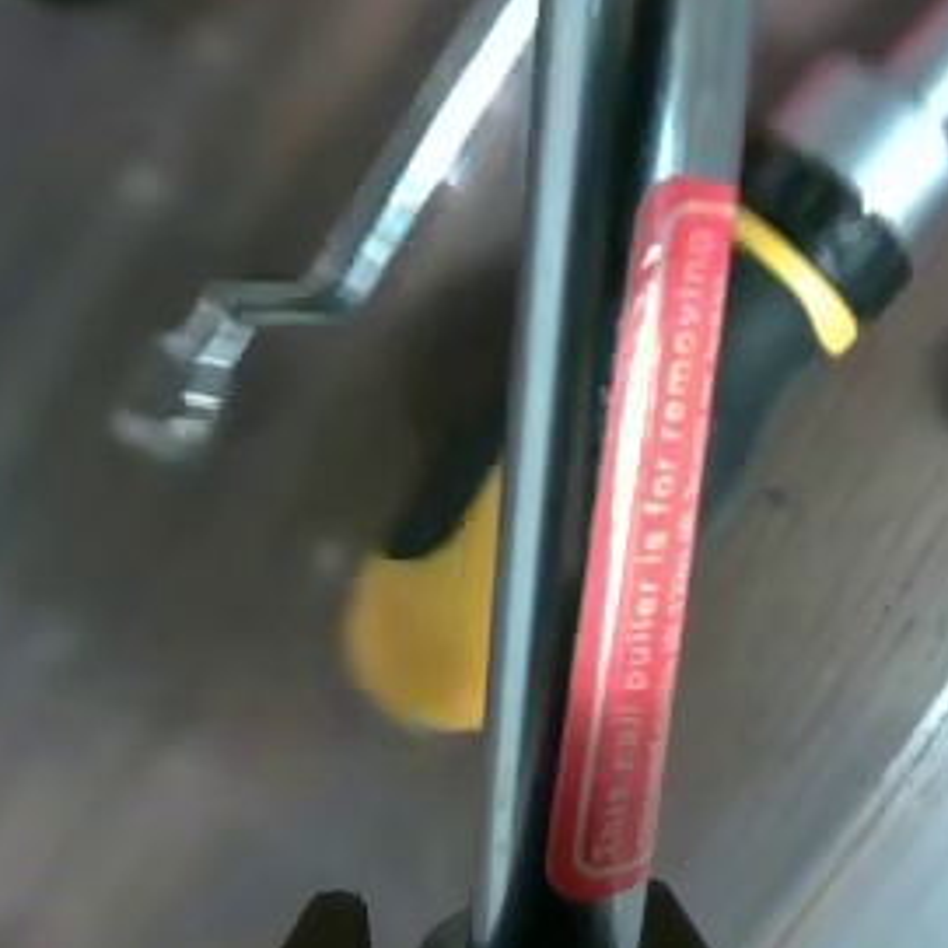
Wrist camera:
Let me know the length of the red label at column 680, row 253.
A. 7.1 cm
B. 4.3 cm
B
